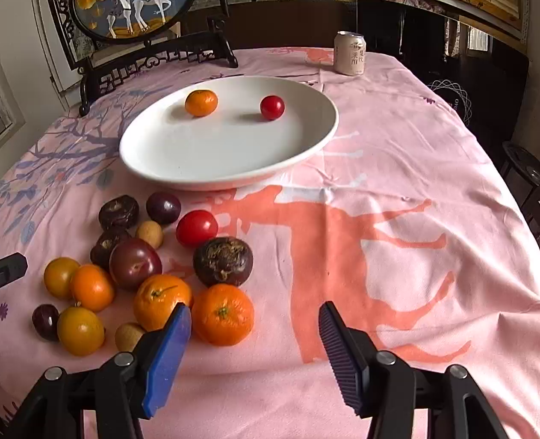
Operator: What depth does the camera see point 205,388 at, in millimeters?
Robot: 121 millimeters
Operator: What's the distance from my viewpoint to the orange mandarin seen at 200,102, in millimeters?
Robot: 315 millimeters
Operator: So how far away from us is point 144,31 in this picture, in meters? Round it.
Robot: 0.45 meters
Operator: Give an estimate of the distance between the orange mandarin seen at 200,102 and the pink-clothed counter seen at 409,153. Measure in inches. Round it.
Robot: 10 inches
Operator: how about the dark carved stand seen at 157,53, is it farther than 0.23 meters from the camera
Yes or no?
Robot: yes
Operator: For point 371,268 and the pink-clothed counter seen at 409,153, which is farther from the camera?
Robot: the pink-clothed counter seen at 409,153
